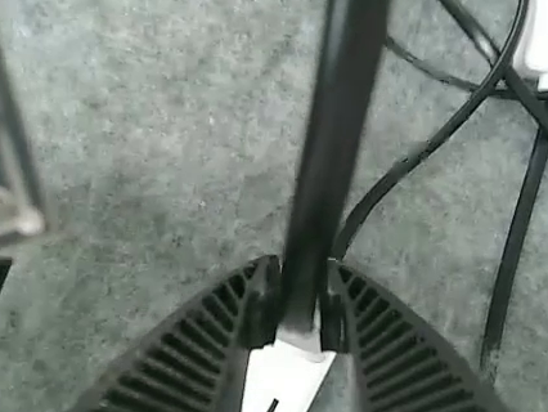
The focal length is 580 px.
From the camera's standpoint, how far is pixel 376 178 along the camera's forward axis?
20.2 cm

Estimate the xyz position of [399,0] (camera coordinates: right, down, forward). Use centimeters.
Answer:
(4.8, -7.9, 21.7)

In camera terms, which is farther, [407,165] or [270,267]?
[407,165]

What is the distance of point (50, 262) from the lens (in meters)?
0.21

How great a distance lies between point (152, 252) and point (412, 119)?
0.10 metres

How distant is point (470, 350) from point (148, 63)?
153 millimetres

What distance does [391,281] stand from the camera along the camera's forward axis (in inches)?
7.65

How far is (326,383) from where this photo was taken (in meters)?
0.19

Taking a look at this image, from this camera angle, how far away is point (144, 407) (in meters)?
0.09

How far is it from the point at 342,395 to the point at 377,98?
0.340 ft

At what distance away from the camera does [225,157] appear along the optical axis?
0.686 feet

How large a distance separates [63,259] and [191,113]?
2.59 inches

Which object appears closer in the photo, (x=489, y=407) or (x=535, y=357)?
(x=489, y=407)

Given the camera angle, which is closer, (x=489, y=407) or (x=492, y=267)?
(x=489, y=407)

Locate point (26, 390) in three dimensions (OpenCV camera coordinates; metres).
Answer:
(-0.079, 0.059, 0.199)

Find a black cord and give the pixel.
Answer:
(351, 67)

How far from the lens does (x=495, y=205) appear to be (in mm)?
196

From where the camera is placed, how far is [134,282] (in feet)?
0.67
